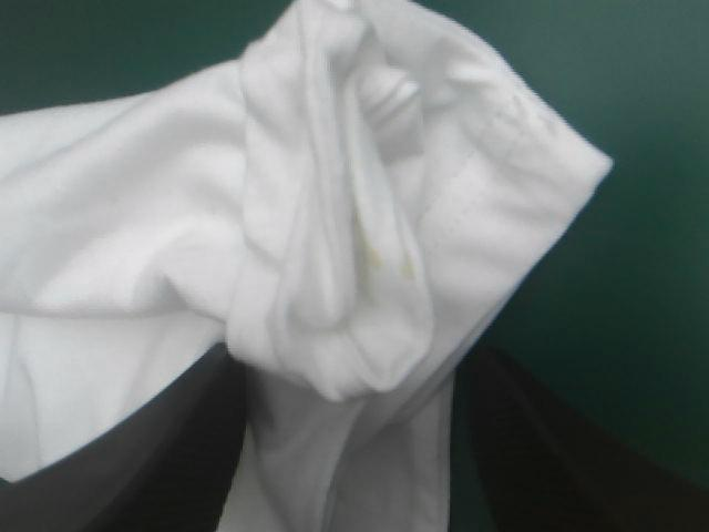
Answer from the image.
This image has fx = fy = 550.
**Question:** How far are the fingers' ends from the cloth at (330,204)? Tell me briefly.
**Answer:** The separation between the fingertips and the cloth at (330,204) measures 5.0 cm.

